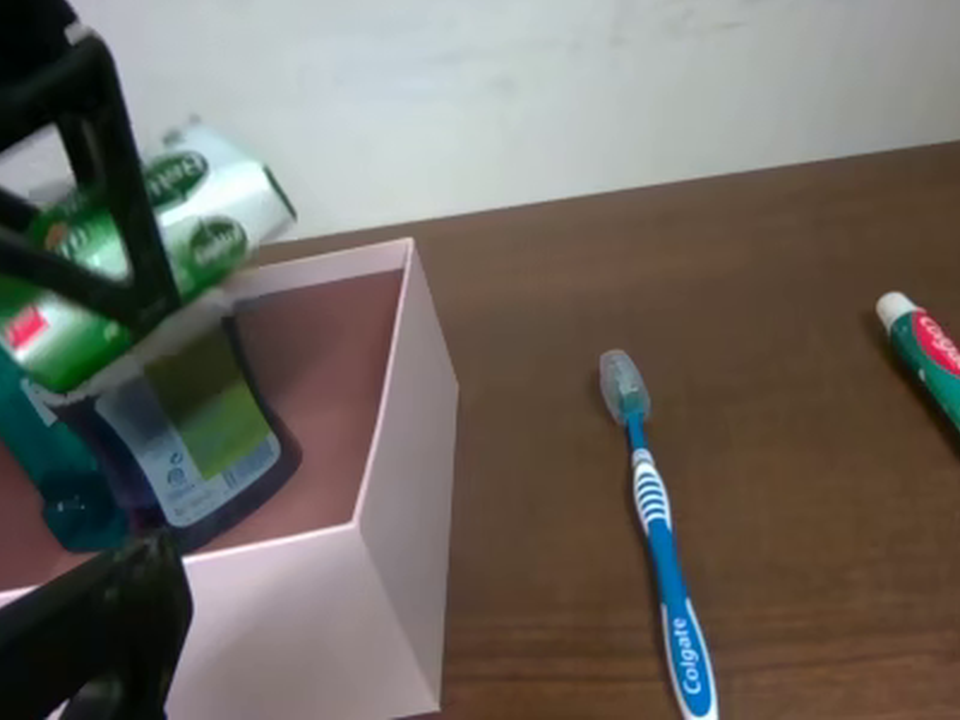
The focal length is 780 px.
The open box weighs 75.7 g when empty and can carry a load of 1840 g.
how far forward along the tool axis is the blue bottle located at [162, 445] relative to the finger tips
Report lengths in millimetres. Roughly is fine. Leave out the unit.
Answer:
197
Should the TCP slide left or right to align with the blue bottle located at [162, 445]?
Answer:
left
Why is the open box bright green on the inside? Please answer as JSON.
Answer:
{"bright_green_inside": false, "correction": "The inside of the box is pink, not bright green."}
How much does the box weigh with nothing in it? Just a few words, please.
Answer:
75.7 g when empty
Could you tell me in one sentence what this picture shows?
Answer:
A black gripper holds a shiny green and white item over a pale pink box with bottles inside, while a blue and white toothbrush and a Colgate tube lie on a brown wooden surface.
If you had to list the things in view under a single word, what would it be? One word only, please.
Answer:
Toiletries
